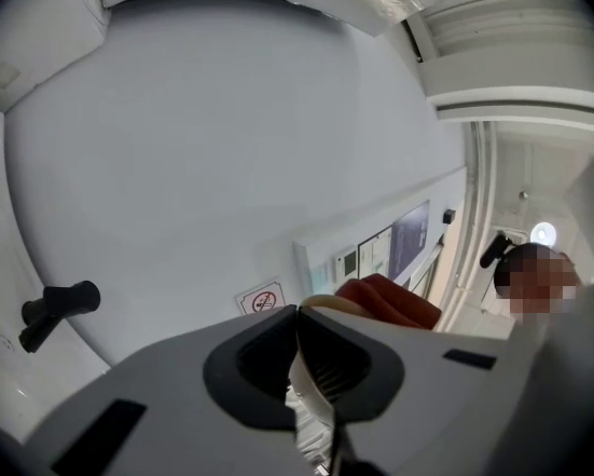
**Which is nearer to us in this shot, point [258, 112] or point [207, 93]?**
point [207, 93]

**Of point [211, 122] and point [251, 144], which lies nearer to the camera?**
point [211, 122]

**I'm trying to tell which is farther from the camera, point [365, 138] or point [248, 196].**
point [365, 138]

